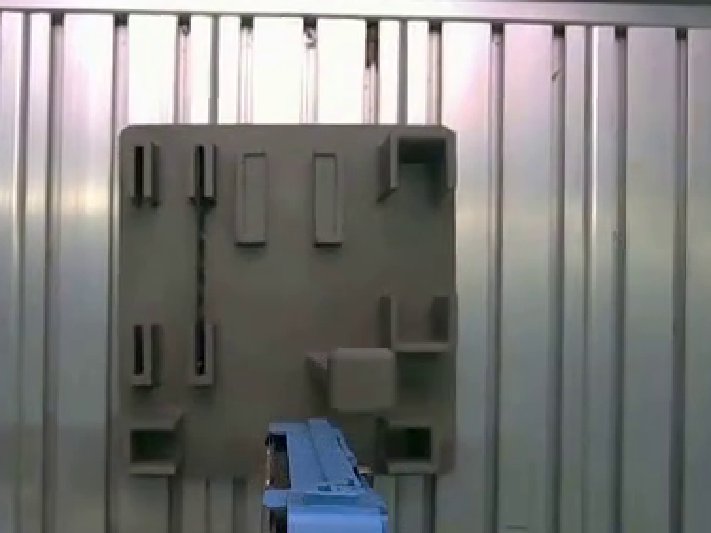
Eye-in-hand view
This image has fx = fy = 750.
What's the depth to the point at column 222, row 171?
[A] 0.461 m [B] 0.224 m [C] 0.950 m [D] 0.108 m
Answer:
[A]
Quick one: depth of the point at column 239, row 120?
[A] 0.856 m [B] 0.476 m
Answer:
[B]
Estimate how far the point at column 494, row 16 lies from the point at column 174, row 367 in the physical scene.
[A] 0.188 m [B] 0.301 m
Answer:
[B]
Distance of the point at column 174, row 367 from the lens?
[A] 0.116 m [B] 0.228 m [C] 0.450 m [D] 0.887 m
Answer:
[C]
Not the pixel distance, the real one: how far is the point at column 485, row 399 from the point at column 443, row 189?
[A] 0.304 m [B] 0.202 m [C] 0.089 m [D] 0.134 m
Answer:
[D]
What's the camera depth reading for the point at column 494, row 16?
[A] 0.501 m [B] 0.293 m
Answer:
[A]
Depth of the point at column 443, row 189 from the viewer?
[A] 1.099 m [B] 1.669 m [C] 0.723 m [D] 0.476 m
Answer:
[D]
